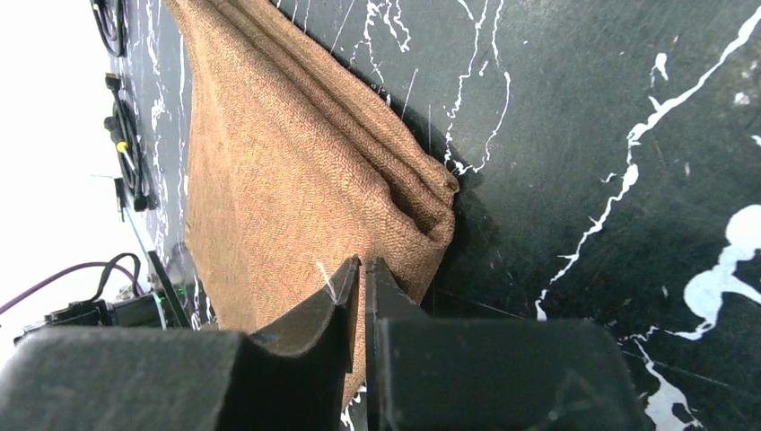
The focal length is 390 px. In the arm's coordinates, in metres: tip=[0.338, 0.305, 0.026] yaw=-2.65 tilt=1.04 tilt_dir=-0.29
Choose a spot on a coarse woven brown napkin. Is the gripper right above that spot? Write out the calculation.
Coarse woven brown napkin: at (318, 188)
Where the gripper would land: (367, 263)
Offset right in the picture ≈ -0.033 m
Offset up in the picture ≈ 0.026 m
Picture right, in the arm's axes = (cos(yaw), sin(yaw)) = (cos(-2.65), sin(-2.65)) = (-0.882, -0.472)
Picture up, in the arm's axes = (-sin(yaw), cos(yaw)) = (0.472, -0.882)
Move = offset right × picture right + offset up × picture up = -0.033 × (-0.882, -0.472) + 0.026 × (0.472, -0.882) = (0.041, -0.007) m
Goal = tip + move = (0.338, 0.305) + (0.041, -0.007) = (0.379, 0.298) m
Length of the move = √(0.041² + (-0.007)²) = 0.042 m
Lined up (within 0.02 m)? 0.042 ≥ 0.02, so no
